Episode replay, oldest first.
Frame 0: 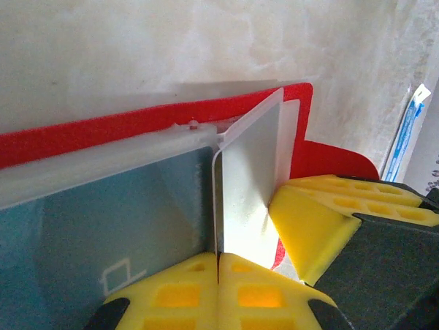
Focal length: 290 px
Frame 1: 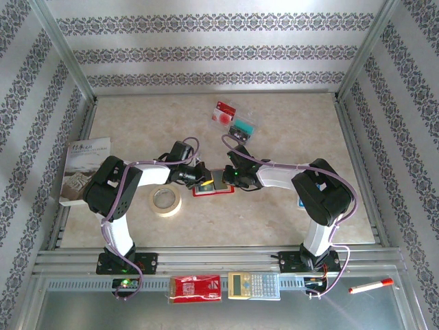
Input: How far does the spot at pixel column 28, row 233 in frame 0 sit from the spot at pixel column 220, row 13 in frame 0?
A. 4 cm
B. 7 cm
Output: B
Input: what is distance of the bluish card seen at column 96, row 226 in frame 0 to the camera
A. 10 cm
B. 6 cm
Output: B
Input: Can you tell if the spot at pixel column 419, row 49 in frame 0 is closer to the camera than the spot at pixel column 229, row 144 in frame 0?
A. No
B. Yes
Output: A
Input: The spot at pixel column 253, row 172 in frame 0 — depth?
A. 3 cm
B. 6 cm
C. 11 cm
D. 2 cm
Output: C
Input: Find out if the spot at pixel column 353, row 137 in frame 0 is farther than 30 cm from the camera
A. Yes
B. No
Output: B
